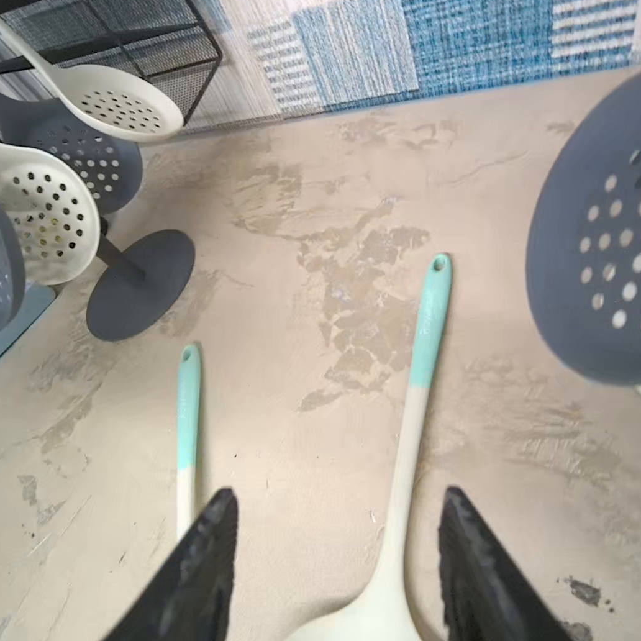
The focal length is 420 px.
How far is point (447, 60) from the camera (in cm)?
46.9
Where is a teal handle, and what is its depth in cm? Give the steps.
Pixel: (438, 279)
Endpoints: (418, 386), (442, 253)
Apparent size = sqrt((442 - 418)**2 + (386 - 253)**2) = 135 px
True size ~ 10.6 cm
Depth = focal length * true size / apparent size = 420 * 10.6 / 135 = 33.0 cm
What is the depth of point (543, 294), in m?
0.19
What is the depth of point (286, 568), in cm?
26.1
